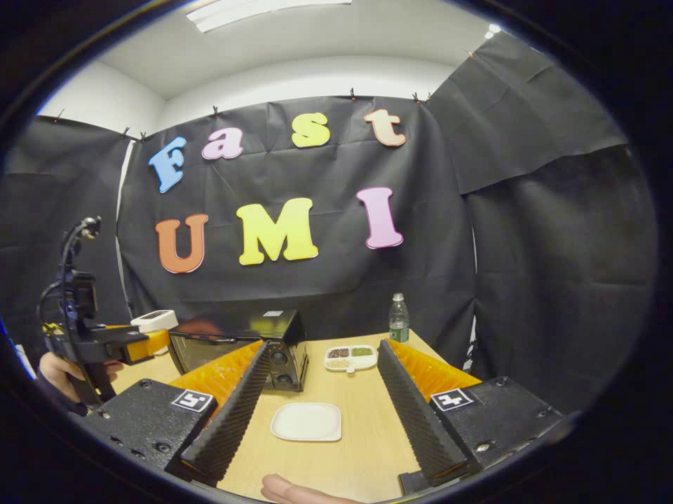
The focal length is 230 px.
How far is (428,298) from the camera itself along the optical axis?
95.1cm

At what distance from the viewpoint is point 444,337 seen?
3.067ft

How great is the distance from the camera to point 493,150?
0.67 m

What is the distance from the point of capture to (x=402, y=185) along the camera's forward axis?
962mm

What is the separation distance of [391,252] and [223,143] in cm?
104.3

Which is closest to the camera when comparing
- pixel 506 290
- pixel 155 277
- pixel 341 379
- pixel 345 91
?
pixel 341 379

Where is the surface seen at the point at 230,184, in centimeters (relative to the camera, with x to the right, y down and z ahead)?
(-49.7, -37.0, 93.8)

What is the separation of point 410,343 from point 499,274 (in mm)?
521

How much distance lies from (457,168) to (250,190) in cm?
102.4

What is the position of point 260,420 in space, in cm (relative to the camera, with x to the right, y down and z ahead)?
(-15.7, 41.5, 32.9)

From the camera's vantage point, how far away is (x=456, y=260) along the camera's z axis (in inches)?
37.17

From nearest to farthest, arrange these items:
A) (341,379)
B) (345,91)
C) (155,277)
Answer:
(341,379) → (155,277) → (345,91)

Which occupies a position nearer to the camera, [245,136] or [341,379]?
[341,379]

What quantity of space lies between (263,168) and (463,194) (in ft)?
3.24

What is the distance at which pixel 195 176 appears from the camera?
0.91m

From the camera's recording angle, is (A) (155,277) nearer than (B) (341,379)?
No

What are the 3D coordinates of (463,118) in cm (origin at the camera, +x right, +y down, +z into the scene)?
(63.2, -73.9, 76.8)

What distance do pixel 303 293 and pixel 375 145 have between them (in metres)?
0.87

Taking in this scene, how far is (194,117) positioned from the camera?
0.92 meters

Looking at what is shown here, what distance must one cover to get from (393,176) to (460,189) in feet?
1.16

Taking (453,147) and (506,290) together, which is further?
(453,147)

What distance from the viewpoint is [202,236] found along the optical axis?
91.3 centimetres

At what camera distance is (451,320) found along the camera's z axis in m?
0.94
